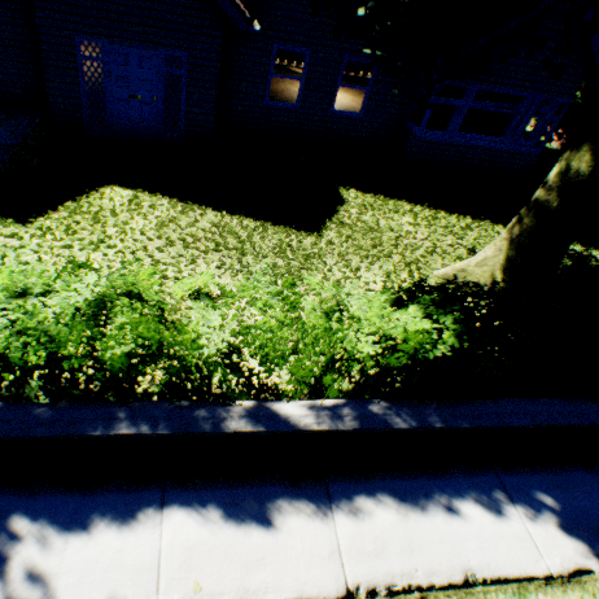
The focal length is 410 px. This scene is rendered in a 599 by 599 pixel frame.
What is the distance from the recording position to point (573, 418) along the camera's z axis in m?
5.52

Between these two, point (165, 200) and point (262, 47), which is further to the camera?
point (262, 47)

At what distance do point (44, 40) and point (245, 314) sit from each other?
319 inches

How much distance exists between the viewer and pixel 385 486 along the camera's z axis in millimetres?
5018

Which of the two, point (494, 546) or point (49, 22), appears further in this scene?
point (49, 22)

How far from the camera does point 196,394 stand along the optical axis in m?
4.35

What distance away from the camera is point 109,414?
402 cm

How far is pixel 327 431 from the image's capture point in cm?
462

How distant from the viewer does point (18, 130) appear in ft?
31.2

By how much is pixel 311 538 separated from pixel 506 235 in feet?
19.2

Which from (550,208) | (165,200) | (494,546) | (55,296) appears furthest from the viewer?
(165,200)

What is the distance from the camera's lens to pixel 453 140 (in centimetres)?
1241

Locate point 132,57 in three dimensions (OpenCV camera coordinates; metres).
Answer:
(-4.00, -5.80, 9.24)

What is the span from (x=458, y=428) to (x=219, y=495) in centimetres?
280

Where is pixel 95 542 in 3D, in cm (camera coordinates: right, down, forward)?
(-193, 226, 389)

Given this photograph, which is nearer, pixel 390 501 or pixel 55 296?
pixel 55 296

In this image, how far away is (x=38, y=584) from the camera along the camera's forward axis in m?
3.57

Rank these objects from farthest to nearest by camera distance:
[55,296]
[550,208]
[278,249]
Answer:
[278,249]
[550,208]
[55,296]

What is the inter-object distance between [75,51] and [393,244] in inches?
336

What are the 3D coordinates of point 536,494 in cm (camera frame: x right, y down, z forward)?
(281, 232, 543)

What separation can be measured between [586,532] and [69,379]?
5972mm

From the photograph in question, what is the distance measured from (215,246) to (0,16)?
8.17m

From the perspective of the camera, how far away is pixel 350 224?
9.24 meters
